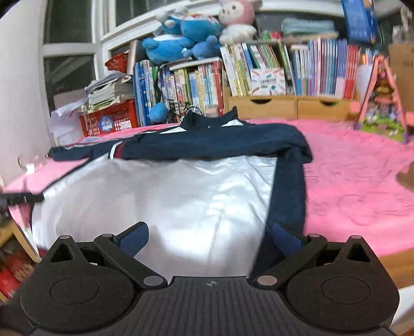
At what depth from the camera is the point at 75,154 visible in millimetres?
499

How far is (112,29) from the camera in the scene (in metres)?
0.764

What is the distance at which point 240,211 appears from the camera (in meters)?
0.176

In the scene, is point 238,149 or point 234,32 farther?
point 234,32

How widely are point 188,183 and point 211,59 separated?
54.3cm

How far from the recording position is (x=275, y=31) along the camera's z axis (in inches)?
23.26

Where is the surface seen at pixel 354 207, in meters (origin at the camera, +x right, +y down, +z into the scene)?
(0.153, 0.032, 0.164)

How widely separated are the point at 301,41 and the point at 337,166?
52.5 centimetres

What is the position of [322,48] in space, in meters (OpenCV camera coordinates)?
(0.381, -0.443, 0.472)

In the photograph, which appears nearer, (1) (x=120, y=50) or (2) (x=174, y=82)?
(2) (x=174, y=82)

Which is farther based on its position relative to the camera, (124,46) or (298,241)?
(124,46)

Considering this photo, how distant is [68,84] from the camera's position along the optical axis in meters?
0.691

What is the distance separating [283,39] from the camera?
516 mm

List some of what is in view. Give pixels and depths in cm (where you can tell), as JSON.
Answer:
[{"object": "pink toy house", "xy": [383, 103]}, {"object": "white panel", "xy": [160, 190], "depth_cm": 23.1}]

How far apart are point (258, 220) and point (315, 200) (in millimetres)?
78

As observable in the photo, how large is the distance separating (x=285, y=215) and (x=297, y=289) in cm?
11.9

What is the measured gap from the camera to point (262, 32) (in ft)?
1.897

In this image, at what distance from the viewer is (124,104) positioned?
69.1 cm
